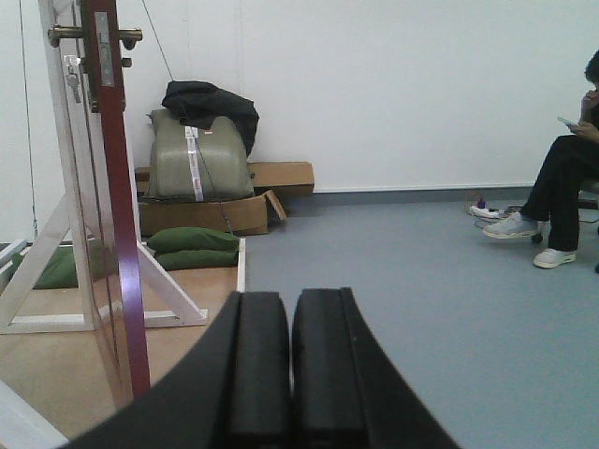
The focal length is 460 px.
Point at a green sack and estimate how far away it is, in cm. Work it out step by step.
Location: (173, 238)
Endpoints: (148, 240), (239, 238)
Size in pixels = √((239 − 148)² + (240 − 238)²) = 91 px
Real size ≈ 44.8 cm
Depth = focal length × real size ÷ size in pixels = 460 × 44.8 ÷ 91 = 226.5 cm
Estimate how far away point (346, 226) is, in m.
2.949
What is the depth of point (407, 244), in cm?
264.3
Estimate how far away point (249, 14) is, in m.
2.951
